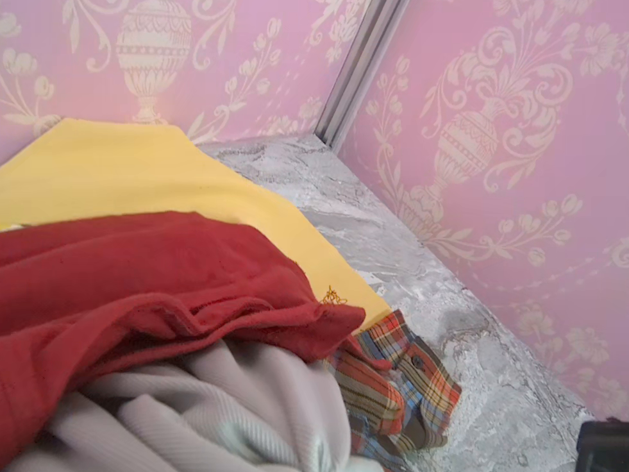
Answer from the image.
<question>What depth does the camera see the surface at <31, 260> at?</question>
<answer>~25.1 centimeters</answer>
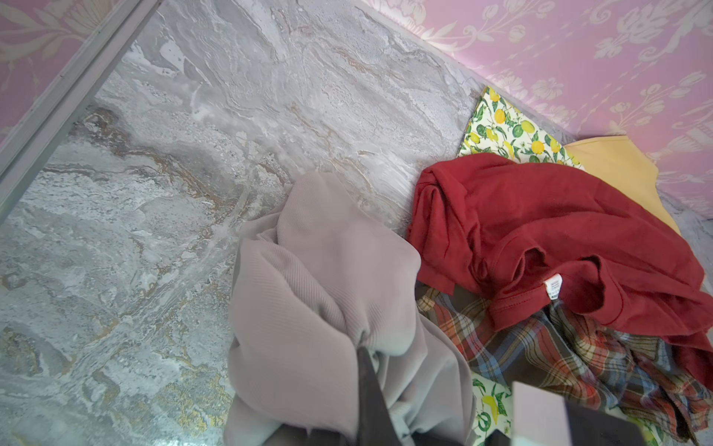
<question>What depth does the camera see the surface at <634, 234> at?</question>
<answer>~33.4 centimeters</answer>
